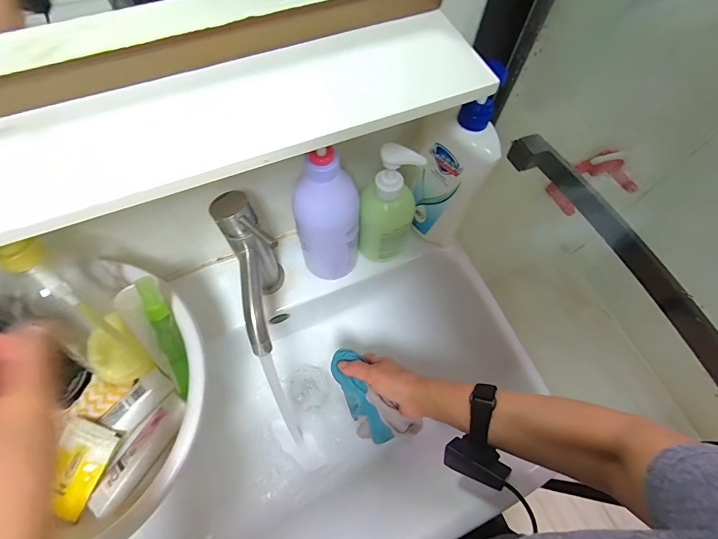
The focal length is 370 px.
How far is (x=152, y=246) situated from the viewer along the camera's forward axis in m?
0.485

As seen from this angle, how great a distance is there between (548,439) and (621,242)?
0.229 metres

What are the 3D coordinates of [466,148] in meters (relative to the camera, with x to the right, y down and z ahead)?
(0.125, -0.140, 0.428)

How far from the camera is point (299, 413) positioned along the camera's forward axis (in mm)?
611

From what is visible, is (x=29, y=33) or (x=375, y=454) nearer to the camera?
(x=29, y=33)

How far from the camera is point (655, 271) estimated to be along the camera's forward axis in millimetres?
387

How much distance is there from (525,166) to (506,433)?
1.043ft

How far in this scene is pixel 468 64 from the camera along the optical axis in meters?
0.323

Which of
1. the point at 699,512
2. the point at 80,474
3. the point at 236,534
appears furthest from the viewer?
the point at 236,534

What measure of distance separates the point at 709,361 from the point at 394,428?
1.191 ft

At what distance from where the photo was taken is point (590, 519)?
0.538 meters

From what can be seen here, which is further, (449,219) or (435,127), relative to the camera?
(449,219)

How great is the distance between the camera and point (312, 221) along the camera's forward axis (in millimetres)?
434

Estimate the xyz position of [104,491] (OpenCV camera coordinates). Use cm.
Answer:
(-28.2, 24.5, 41.0)

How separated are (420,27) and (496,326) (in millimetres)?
396

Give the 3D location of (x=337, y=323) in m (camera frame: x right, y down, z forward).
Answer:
(-0.038, 0.095, 0.654)

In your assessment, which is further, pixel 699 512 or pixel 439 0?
pixel 439 0

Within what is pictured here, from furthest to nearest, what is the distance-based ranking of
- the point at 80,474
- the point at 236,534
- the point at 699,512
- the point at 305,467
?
the point at 305,467, the point at 236,534, the point at 80,474, the point at 699,512

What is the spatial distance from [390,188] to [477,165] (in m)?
0.105

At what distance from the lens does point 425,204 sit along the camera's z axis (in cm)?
54.5

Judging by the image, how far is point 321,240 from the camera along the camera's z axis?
18.28 inches

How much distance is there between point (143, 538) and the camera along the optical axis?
439 millimetres

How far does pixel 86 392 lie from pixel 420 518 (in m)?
0.455
